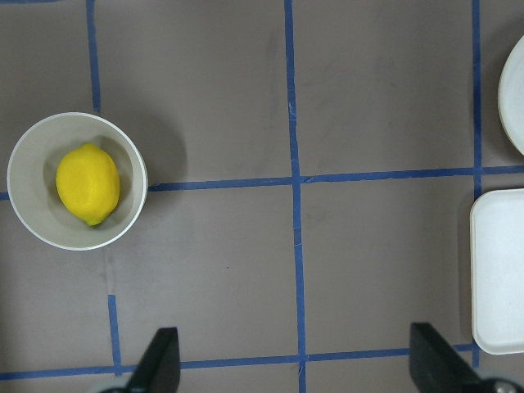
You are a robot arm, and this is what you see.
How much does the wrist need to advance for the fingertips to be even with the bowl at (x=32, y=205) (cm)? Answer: Approx. 28 centimeters.
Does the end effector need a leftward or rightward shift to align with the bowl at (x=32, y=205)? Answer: Left for the bowl at (x=32, y=205).
